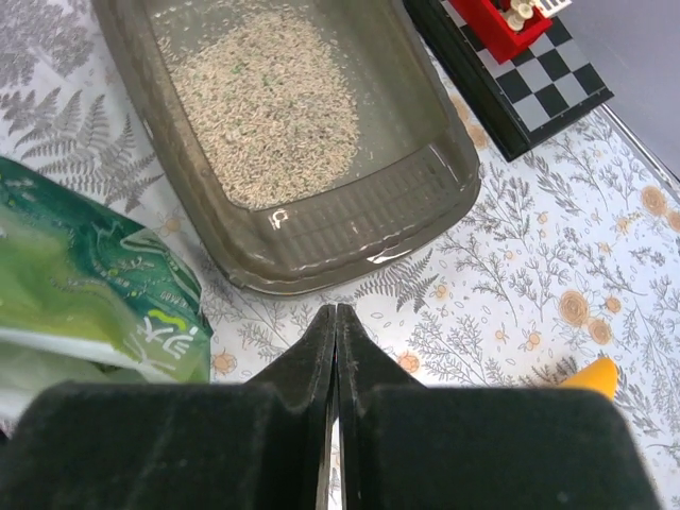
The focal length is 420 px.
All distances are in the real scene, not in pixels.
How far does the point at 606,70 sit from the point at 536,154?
0.560ft

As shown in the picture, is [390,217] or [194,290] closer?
[194,290]

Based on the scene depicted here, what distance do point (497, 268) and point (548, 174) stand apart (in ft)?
0.472

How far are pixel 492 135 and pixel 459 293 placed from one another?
19.6cm

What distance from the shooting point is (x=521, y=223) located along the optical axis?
472mm

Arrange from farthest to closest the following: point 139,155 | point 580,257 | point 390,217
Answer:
point 580,257 > point 139,155 > point 390,217

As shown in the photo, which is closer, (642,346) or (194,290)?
(194,290)

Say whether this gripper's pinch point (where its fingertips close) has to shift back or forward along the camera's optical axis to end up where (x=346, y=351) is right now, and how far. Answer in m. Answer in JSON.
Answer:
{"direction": "back", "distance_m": 0.055}

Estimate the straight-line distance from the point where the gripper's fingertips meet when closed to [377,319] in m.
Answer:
0.262

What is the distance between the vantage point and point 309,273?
31.6 centimetres

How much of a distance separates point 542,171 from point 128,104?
458 mm

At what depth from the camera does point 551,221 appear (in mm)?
484

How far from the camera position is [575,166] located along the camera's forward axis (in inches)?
20.11

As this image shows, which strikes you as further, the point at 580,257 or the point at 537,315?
the point at 580,257

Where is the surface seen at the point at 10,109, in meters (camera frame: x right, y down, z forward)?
(-0.294, -0.133, 0.367)

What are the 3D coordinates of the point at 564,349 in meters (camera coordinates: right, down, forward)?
(0.244, 0.097, 0.450)

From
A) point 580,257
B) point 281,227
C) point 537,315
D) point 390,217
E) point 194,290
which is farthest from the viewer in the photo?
point 580,257

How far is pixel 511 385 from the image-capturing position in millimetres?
428

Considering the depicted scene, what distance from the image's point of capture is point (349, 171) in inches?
16.90

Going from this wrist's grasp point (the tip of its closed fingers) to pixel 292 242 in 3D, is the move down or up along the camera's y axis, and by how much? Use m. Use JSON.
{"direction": "up", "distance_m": 0.032}

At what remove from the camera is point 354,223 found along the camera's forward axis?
0.335 meters

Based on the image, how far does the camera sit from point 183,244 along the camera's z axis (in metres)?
0.377

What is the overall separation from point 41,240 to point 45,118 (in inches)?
8.41

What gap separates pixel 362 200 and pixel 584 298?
30.3 centimetres

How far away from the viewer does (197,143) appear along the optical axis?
0.996ft

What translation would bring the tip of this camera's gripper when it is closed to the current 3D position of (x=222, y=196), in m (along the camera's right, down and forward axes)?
(-0.083, -0.065, 0.151)

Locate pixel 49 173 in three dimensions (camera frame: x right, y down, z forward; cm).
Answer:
(-25.5, -7.5, 36.2)
